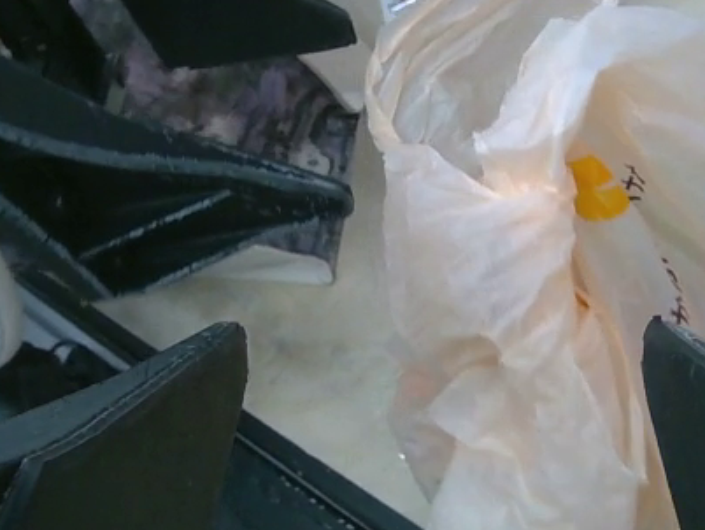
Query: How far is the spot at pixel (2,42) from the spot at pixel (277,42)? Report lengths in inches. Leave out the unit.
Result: 3.5
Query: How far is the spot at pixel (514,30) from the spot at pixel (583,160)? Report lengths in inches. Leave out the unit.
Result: 3.4
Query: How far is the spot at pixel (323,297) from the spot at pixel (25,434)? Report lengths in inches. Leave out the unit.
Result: 17.2
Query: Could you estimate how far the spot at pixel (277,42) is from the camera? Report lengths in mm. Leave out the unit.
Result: 264
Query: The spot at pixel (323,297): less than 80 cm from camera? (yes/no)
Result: Yes.
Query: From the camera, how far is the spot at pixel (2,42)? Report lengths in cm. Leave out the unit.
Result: 22.5
